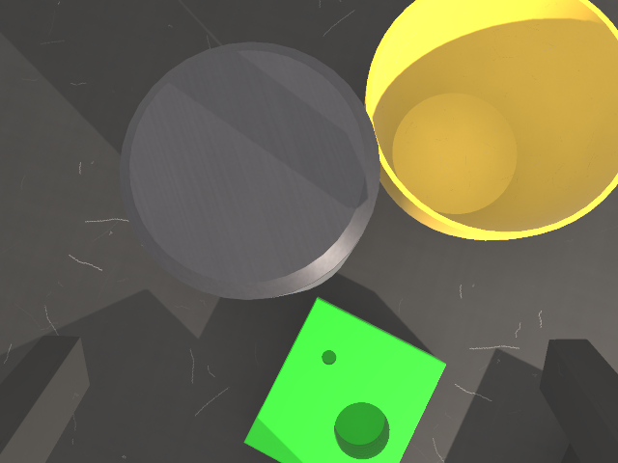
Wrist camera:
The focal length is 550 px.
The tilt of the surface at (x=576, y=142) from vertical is 11 degrees.
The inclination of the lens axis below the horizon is 84 degrees.
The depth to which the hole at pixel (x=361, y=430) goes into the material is 2.1 cm.
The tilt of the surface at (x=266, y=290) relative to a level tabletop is 45 degrees.
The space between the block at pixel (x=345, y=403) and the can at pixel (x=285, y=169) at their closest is 0.5 cm.
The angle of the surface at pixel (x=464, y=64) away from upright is 20 degrees.
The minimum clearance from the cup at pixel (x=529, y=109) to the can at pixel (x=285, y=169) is 0.6 cm.
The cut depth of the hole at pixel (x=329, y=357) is 0.5 cm.
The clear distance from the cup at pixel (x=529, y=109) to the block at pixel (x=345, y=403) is 4.7 cm.
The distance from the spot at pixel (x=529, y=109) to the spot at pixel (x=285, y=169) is 15.3 cm.
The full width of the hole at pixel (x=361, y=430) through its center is 2.3 cm.
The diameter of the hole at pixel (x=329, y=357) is 0.6 cm.
